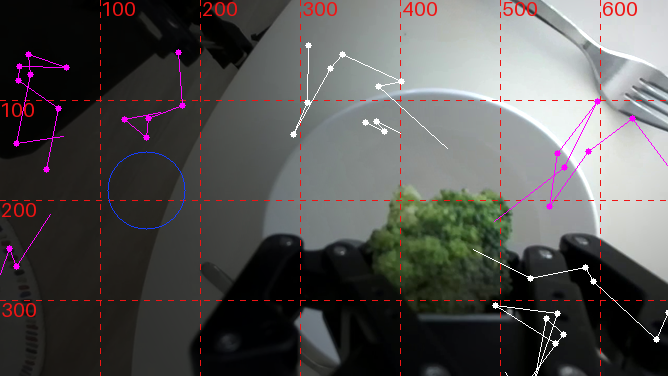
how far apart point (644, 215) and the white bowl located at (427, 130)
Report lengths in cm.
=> 15.4
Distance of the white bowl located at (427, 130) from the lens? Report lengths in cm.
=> 23.1
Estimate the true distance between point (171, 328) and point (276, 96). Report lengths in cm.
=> 21.6
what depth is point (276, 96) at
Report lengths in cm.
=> 26.0
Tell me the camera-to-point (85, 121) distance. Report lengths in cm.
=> 114.0
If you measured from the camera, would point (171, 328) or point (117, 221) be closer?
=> point (171, 328)
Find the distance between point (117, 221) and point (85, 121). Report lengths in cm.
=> 31.9
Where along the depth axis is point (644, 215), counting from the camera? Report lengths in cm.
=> 24.7
